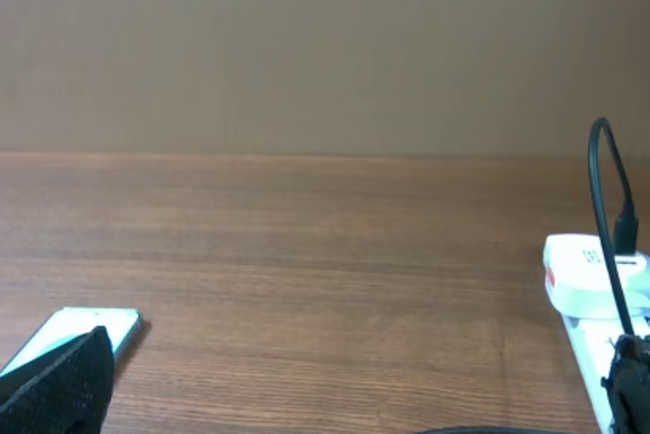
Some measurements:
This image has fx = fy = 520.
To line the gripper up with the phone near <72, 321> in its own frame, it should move 21.1 cm to the left and 18.2 cm down.
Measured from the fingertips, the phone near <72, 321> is 35.4 cm away.
